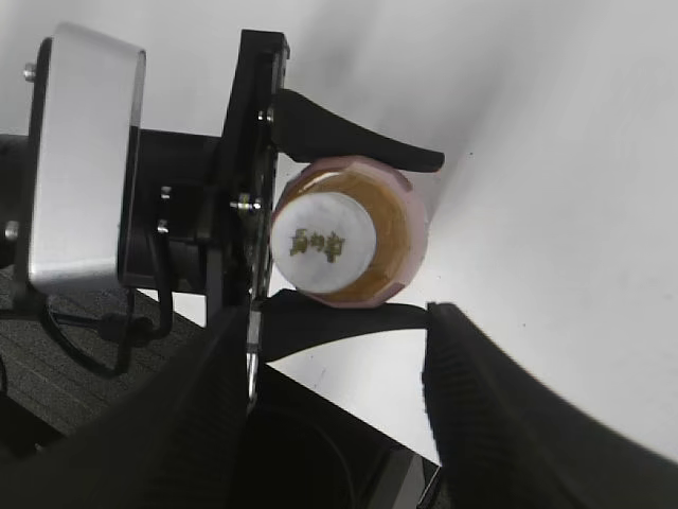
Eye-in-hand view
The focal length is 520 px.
Of the spot at pixel (93,265) and the spot at pixel (172,475), which is a longer way from the camera? -> spot at pixel (93,265)
How far is the spot at pixel (277,251) from where the picture was taken? Use metres. -> 0.154
What's the camera's distance to the spot at pixel (576,471)? Use metres. -> 0.061
Given the spot at pixel (146,454) and the spot at pixel (581,274), return the one farther from the camera. -> spot at pixel (581,274)
what depth is the spot at pixel (249,146) at
Use metres. -> 0.214
How much distance lies between the spot at pixel (93,265) and the spot at pixel (576,471), point to point? Use metres. -> 0.126
